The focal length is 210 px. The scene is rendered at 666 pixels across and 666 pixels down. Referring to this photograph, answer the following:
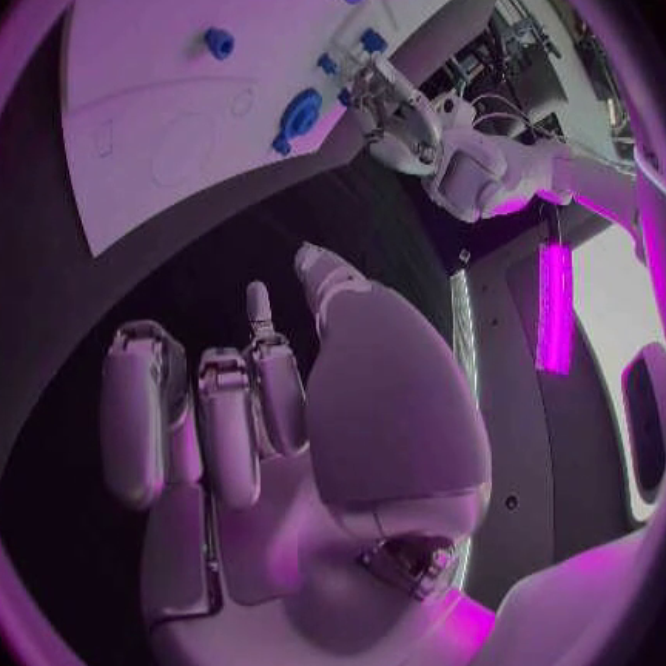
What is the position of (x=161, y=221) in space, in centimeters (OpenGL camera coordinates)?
(-18.5, 9.7, -16.3)

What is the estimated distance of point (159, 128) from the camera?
82 mm

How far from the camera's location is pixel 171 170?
0.397ft

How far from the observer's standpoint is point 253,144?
193 millimetres

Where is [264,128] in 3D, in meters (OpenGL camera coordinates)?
(-0.075, 0.187, -0.184)

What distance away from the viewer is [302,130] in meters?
0.213

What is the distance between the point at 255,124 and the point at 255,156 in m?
0.054

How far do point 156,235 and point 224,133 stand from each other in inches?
4.73

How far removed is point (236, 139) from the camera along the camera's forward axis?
0.162 metres

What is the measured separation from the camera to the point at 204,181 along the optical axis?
0.170 m

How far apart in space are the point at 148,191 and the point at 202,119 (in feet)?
0.217

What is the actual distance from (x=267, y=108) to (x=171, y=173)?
11.1 centimetres

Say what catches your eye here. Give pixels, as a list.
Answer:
- board [153,130]

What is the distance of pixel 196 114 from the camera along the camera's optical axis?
100mm

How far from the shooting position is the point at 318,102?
0.194 metres
